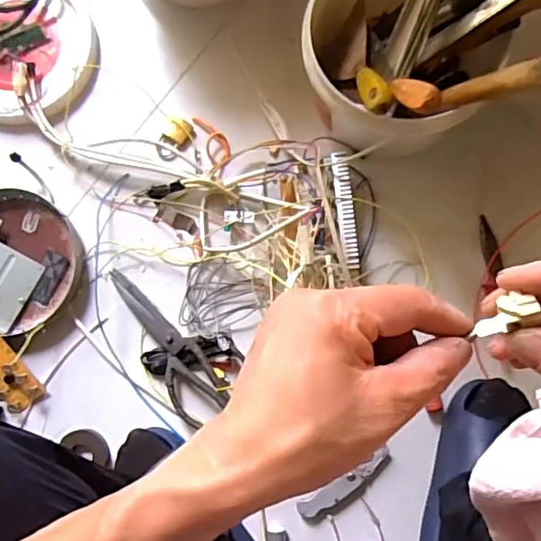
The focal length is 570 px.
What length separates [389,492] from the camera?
2.408 feet

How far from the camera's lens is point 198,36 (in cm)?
83.2

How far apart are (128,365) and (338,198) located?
1.169 feet

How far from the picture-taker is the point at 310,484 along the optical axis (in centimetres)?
24.5

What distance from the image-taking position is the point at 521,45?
80.6 cm

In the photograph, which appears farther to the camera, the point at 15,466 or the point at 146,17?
the point at 146,17

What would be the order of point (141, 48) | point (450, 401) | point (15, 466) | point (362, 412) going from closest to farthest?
point (362, 412)
point (15, 466)
point (450, 401)
point (141, 48)

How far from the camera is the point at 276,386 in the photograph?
24.5 cm

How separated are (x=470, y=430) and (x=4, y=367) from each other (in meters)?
0.60

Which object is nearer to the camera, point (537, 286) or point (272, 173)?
point (537, 286)

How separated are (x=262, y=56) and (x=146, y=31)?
0.603 feet

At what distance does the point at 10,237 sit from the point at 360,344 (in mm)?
687

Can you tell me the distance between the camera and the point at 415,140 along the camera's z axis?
0.78 m

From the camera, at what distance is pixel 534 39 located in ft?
2.65

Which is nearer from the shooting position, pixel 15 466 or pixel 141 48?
pixel 15 466

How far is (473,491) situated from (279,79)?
56.8 cm

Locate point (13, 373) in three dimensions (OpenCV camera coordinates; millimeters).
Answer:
(-345, 139, 753)

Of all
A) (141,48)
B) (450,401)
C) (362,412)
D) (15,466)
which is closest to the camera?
(362,412)

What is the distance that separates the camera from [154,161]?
0.80 meters

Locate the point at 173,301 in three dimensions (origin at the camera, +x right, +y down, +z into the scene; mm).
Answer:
(-130, 42, 764)

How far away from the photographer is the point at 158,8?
0.85 metres

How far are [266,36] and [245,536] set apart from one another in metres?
0.67

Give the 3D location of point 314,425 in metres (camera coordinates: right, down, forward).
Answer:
(0.018, 0.064, 0.235)
